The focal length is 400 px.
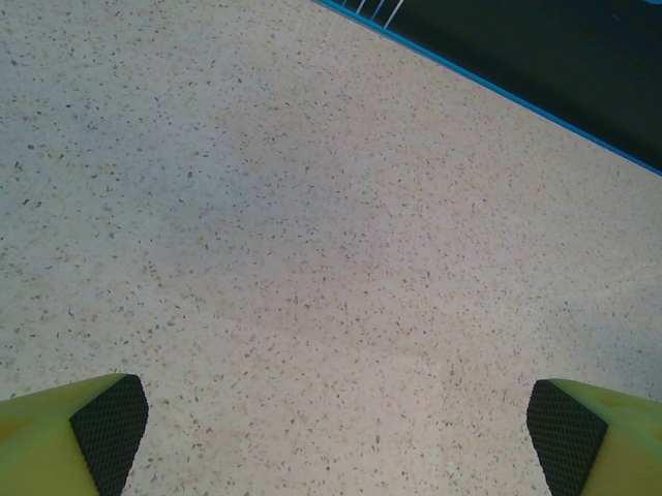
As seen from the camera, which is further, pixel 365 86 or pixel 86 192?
pixel 365 86

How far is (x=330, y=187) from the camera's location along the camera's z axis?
1.129 ft

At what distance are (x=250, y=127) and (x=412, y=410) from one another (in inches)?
10.16

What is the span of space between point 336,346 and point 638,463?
242mm

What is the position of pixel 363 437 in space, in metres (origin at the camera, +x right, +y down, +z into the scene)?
(0.023, 0.132, 0.279)

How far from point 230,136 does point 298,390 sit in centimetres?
20.1

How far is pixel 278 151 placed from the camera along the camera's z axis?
1.104ft

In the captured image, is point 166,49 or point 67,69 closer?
point 67,69

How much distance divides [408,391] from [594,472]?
0.245 meters

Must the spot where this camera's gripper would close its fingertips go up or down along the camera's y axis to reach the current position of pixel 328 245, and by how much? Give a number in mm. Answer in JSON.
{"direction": "up", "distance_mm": 36}

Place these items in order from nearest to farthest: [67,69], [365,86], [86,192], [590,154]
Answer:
[86,192] → [67,69] → [365,86] → [590,154]

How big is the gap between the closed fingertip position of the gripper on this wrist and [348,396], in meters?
0.206

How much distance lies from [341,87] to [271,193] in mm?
148

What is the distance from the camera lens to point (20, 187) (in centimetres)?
24.9

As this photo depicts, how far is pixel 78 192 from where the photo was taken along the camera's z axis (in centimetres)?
26.2

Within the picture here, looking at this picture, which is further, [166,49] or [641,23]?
[641,23]

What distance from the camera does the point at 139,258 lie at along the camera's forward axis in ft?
0.861

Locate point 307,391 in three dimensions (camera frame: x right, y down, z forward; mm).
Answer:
(-16, 98, 275)

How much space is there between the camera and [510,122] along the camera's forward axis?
0.486 m

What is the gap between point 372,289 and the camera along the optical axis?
32.5 centimetres

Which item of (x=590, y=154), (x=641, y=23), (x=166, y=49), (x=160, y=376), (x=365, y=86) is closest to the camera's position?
(x=160, y=376)

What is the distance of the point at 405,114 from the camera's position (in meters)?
0.416

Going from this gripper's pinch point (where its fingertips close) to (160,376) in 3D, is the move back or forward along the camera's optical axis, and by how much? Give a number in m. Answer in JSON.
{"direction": "forward", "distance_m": 0.150}

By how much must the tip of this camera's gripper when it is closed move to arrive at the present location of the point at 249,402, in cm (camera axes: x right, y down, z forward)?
(-5.3, 6.6, 16.5)

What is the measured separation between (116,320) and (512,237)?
36.5 centimetres

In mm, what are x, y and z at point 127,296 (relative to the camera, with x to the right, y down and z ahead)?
(-128, 31, 252)

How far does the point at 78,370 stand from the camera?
0.747ft
